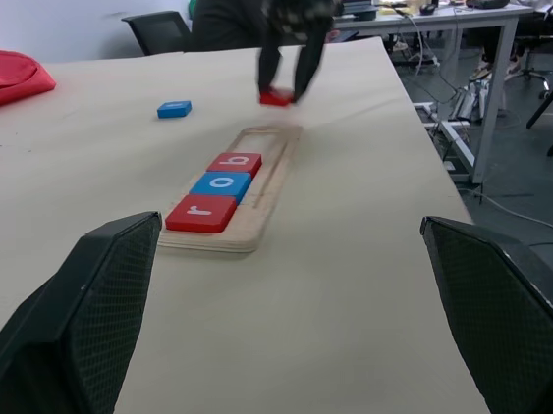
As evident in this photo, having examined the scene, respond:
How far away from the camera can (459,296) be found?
3.36 inches

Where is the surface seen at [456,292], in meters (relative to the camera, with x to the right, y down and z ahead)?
(0.040, 0.019, 0.086)

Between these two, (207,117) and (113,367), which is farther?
(207,117)

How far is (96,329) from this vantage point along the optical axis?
6.4 centimetres

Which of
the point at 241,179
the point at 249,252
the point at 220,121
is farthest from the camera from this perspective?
the point at 220,121

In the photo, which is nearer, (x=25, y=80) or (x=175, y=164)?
(x=175, y=164)

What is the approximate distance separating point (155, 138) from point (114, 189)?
96 mm

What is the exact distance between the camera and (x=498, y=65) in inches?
54.48

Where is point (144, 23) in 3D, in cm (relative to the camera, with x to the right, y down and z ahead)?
(-36.6, -51.3, 104.6)

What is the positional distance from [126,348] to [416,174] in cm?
21.8

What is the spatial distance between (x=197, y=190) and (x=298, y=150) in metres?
0.101

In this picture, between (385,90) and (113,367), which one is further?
(385,90)

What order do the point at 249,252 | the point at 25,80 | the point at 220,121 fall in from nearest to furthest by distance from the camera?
the point at 249,252
the point at 220,121
the point at 25,80

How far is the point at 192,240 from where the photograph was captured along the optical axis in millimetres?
197

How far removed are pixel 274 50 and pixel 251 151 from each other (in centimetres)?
10.9

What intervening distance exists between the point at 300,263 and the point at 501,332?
0.385ft

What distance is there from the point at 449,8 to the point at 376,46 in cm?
99.6

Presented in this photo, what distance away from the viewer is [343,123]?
0.342m

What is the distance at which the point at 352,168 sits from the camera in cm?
26.6

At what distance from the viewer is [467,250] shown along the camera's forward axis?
0.270 feet

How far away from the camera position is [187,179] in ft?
0.895

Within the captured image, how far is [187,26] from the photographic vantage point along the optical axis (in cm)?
125.3

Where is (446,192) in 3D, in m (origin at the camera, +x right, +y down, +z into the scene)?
(0.101, -0.008, 0.229)
